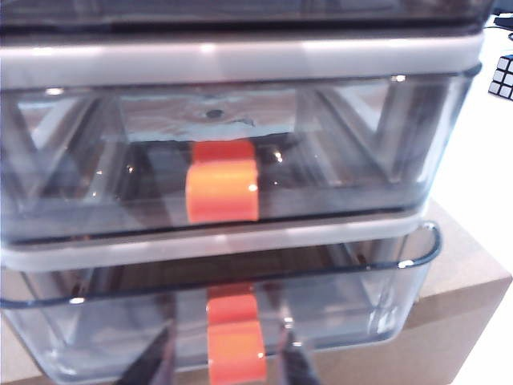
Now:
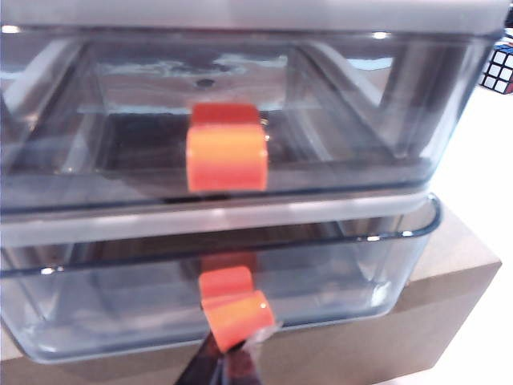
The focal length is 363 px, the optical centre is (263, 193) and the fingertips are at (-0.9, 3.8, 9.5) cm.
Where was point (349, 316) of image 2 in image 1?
[356, 342]
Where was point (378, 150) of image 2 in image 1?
[373, 176]
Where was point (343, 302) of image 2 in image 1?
[349, 328]
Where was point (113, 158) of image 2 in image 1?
[133, 183]
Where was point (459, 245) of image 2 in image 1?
[469, 261]
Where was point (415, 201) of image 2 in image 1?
[410, 224]
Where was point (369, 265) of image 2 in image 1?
[374, 290]
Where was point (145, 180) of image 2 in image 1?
[156, 209]
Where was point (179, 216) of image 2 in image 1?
[186, 243]
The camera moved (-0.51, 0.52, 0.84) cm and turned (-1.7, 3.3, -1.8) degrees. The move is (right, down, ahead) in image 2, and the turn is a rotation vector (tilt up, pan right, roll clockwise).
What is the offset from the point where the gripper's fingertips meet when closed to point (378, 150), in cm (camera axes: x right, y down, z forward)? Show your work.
Same point in image 1: (373, 176)
Lens distortion: small
Corrected for the turn = (373, 176) rotated by (1.7, -3.3, 1.8) degrees = (351, 169)
Shift in x = 351 - 378 = -27 px
Pixels from centre = 351 - 263 = 88 px
Depth = (focal length × move right - pixels from centre × move ahead) / shift = (363 × (-0.51) - 88 × 0.84) / (-27) = (-185.13 - 73.92) / (-27) = -259.05 / (-27) = 9.6 cm
Right of the camera = (x - centre x) × depth / focal length = (378 - 263) × 9.6 / 363 = 3.0 cm
Down from the camera = (y - centre y) × depth / focal length = (150 - 193) × 9.6 / 363 = -1.1 cm
Offset = (right, down, depth) - fingertips = (3.0, -1.1, 9.6) - (-0.9, 3.8, 9.5) = (3.9, -4.9, 0.1) cm
If I closed now, would that point be between the fingertips? no
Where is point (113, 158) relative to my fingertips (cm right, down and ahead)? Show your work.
Same point in image 1: (133, 183)
Lens distortion: small
Corrected for the turn = (133, 183) rotated by (1.7, -3.3, 1.8) degrees = (109, 167)
Shift in y = 167 - 158 = 9 px, too small to triangulate
Estimated depth ≈ 8.3 cm
Right of the camera = (x - centre x) × depth / focal length = (113 - 263) × 8.3 / 363 = -3.4 cm
Down from the camera = (y - centre y) × depth / focal length = (158 - 193) × 8.3 / 363 = -0.8 cm
Offset = (right, down, depth) - fingertips = (-3.4, -0.8, 8.3) - (-0.9, 3.8, 9.5) = (-2.5, -4.6, -1.2) cm
If I closed now, would that point be between the fingertips? no
